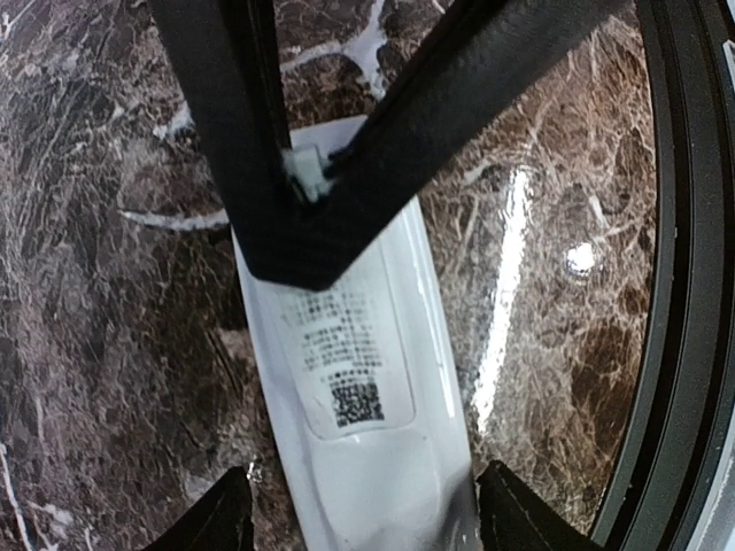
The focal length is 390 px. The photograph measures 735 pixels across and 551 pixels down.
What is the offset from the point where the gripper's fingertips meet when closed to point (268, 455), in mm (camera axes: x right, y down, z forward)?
(-29, -1, 15)

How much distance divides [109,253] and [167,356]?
0.04 meters

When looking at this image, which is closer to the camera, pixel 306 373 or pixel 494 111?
pixel 494 111

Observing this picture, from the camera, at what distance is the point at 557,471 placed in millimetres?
103

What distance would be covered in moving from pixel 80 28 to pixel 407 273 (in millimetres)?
188

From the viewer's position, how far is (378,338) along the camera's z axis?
0.09 m

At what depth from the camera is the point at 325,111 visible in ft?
0.38

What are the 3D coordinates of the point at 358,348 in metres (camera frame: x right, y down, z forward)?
(0.000, 0.016, 0.086)

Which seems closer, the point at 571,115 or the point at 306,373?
the point at 306,373

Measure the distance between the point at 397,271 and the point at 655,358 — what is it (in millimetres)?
97

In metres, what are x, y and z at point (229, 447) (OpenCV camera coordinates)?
(-0.039, 0.051, 0.108)

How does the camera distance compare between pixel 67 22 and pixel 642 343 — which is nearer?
pixel 642 343

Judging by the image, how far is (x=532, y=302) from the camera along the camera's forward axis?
0.11m

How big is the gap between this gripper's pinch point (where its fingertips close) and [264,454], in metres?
0.03

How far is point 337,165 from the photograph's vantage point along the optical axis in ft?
0.20

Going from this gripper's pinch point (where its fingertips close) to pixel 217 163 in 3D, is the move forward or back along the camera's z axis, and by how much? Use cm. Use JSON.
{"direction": "back", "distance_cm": 4.0}

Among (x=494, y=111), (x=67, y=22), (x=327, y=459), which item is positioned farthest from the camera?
(x=67, y=22)

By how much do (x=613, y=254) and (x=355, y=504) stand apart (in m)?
0.11

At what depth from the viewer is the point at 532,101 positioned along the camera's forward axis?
0.376 feet

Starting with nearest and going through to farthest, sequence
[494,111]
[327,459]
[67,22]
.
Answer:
1. [494,111]
2. [327,459]
3. [67,22]

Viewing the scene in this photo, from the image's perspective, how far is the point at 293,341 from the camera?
0.09m

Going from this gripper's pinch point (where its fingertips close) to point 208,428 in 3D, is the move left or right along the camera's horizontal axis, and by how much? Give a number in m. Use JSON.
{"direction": "left", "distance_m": 0.048}

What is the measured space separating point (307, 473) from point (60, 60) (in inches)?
7.78

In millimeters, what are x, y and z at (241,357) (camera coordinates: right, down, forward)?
(-34, 23, 110)

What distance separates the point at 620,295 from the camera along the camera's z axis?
0.11 meters

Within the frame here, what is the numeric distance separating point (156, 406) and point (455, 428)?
9.0cm

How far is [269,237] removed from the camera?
2.43 inches
